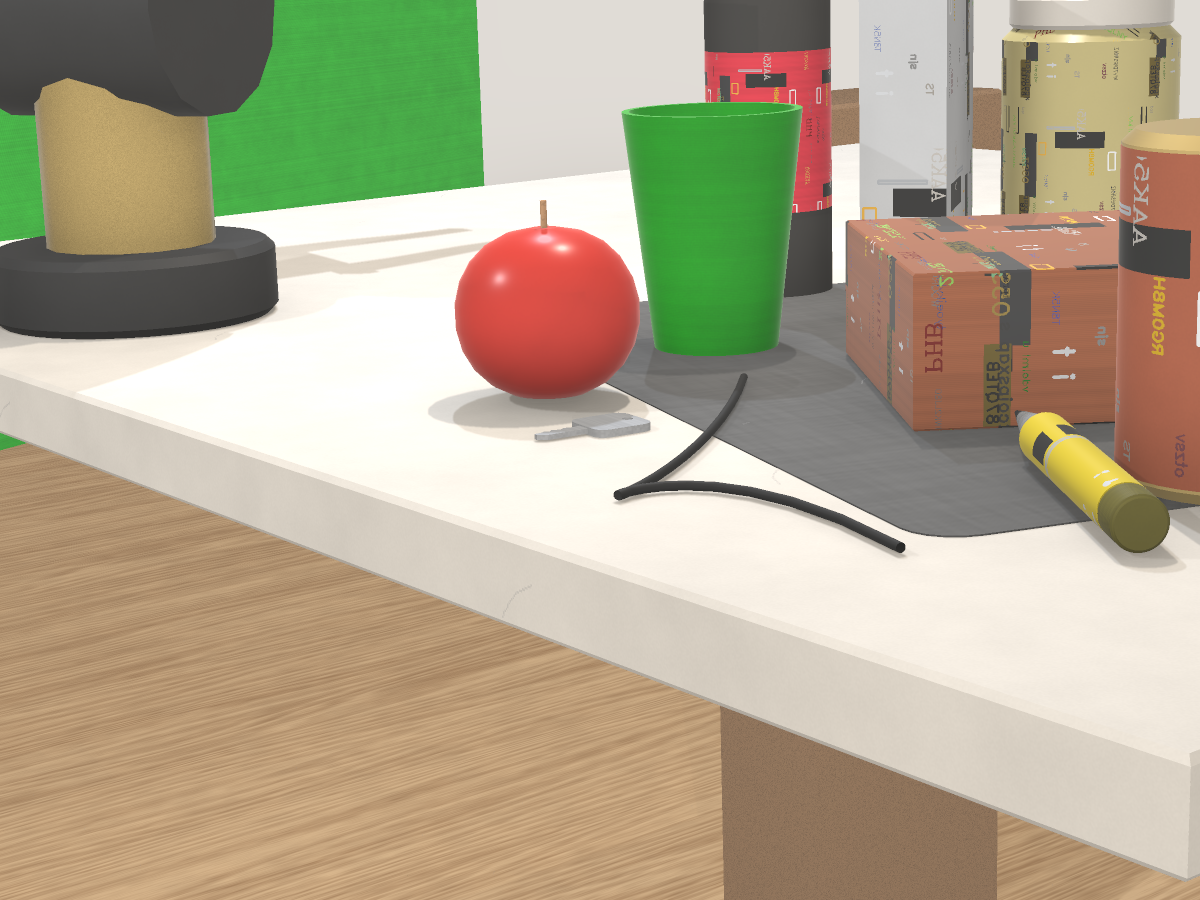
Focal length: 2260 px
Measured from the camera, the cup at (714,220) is 91 centimetres away.
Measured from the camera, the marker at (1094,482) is 65 centimetres away.
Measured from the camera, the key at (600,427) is 80 centimetres away.
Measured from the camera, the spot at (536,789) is 300 centimetres away.
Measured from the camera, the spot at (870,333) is 86 centimetres away.
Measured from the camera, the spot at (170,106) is 102 centimetres away.
